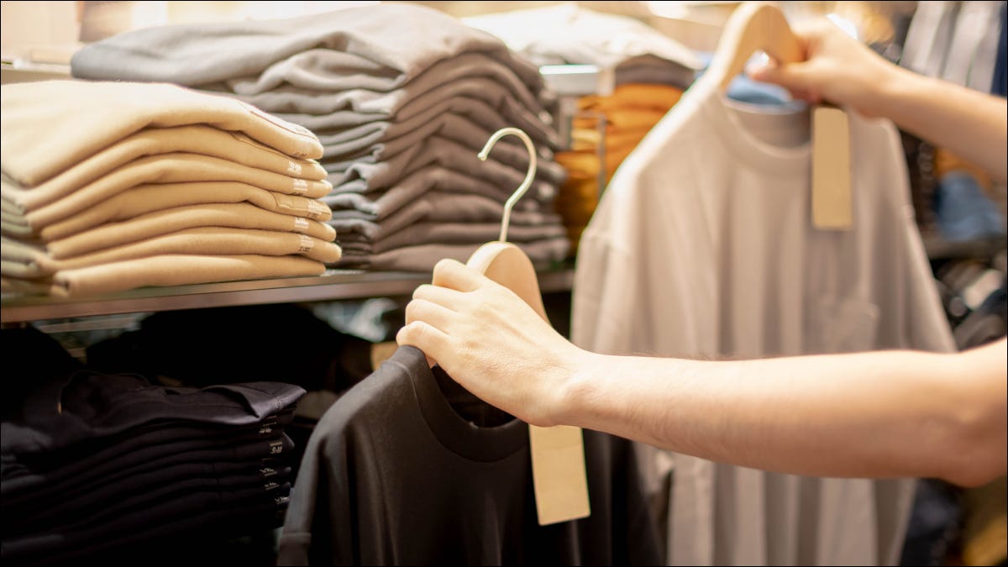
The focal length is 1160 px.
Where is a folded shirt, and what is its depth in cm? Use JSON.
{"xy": [182, 223], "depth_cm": 102.1}
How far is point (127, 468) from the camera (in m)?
1.027
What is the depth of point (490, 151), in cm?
142.5
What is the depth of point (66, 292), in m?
0.935
